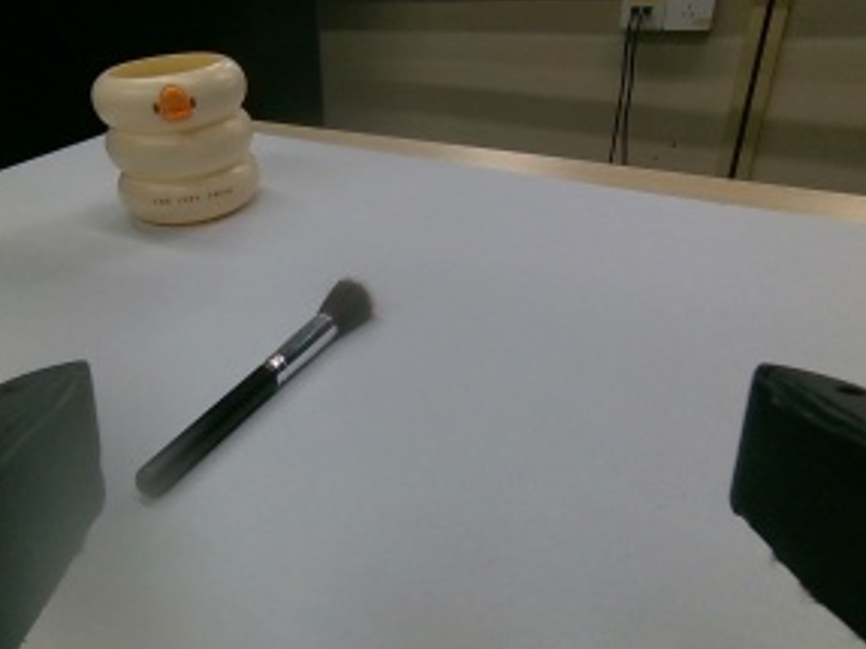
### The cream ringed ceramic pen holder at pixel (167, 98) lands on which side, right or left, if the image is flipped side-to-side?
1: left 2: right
2: right

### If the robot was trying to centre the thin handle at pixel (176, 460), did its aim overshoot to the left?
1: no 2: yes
1: no

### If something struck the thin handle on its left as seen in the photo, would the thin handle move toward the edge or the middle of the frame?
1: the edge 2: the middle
2: the middle

